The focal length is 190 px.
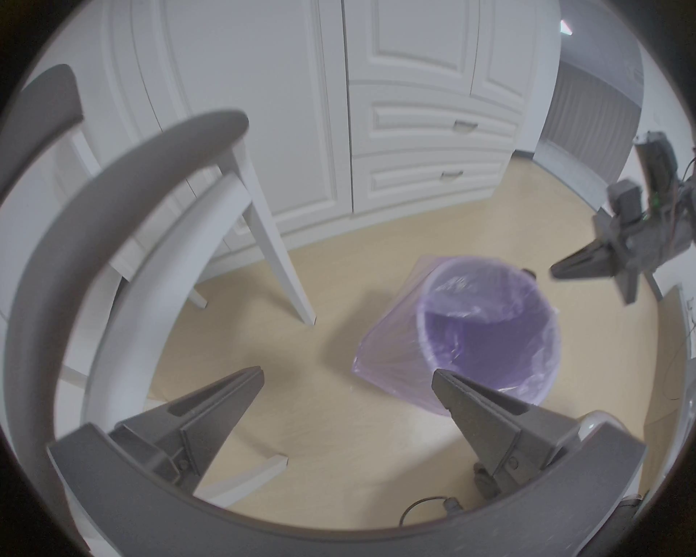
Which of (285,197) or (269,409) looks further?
(285,197)

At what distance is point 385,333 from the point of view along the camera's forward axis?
0.248 meters

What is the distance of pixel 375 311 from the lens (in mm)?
481

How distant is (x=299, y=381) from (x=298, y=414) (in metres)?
0.073

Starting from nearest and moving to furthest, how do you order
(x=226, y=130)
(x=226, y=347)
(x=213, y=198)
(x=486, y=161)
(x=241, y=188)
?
(x=226, y=130)
(x=213, y=198)
(x=241, y=188)
(x=226, y=347)
(x=486, y=161)

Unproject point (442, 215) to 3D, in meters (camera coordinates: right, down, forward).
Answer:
(0.392, -0.262, 0.703)

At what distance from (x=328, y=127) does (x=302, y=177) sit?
14.0 centimetres

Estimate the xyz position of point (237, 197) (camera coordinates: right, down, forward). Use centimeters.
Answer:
(-10.9, -8.1, 16.0)

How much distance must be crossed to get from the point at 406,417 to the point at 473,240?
2.054 ft

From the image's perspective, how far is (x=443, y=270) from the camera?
0.252 meters

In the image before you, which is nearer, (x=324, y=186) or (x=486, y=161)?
(x=324, y=186)

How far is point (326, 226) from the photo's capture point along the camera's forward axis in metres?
0.601

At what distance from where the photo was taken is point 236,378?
0.075m

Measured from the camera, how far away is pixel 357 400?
0.360 m

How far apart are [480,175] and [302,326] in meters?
0.899

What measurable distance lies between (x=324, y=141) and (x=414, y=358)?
1.555ft

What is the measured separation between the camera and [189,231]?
109 millimetres

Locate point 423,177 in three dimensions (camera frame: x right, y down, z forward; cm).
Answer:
(25.9, -34.5, 56.5)

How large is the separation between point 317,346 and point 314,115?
53.1 cm

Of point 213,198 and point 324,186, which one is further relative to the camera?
point 324,186

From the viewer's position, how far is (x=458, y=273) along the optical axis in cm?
26.1

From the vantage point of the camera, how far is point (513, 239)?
2.014 feet

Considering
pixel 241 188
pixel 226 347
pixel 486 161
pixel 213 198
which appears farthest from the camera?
pixel 486 161
